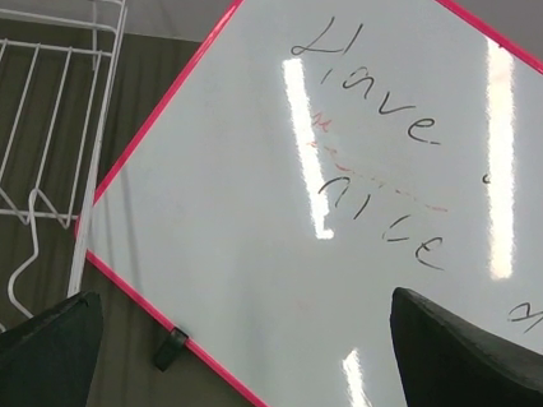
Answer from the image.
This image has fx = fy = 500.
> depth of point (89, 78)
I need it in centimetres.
49.1cm
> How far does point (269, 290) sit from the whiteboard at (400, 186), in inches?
4.5in
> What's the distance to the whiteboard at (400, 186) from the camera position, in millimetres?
343mm
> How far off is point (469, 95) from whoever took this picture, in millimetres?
339mm
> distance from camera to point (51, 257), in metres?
0.387m
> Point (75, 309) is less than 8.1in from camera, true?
Yes
